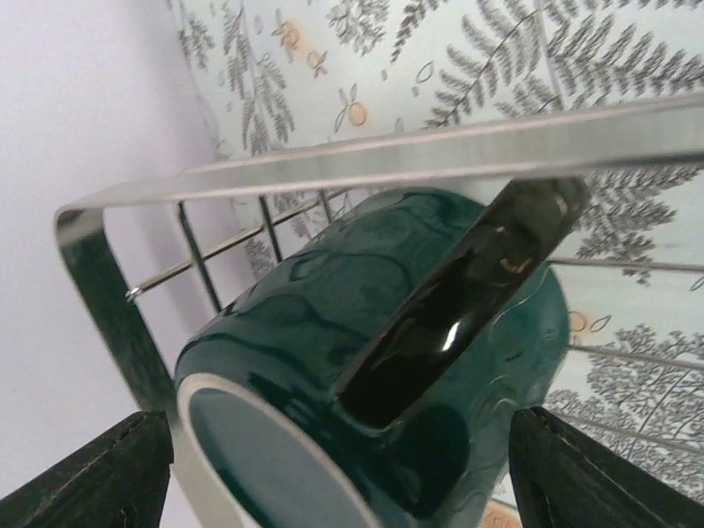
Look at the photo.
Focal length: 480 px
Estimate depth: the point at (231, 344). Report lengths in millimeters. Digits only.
105
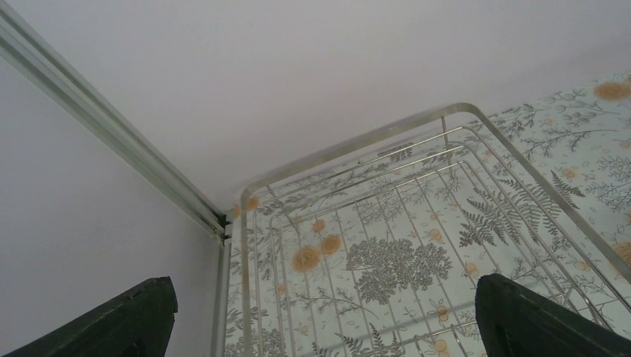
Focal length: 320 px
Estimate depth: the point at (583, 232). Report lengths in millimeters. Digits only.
351
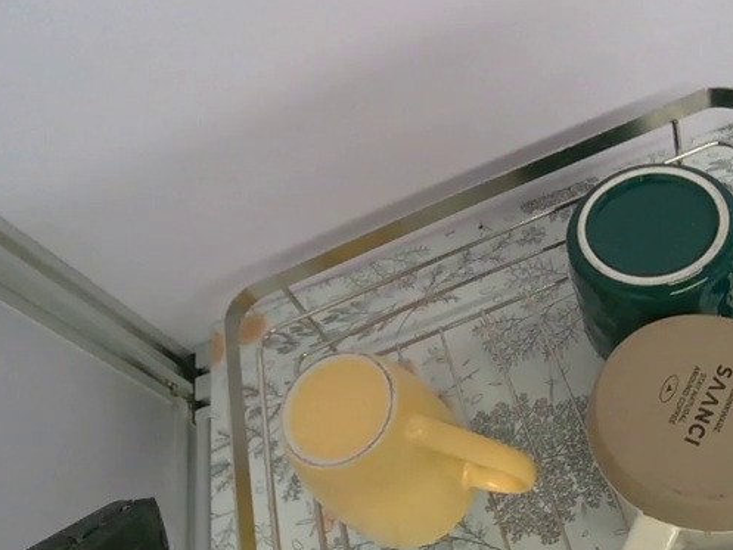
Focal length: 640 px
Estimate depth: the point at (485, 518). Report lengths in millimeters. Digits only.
356
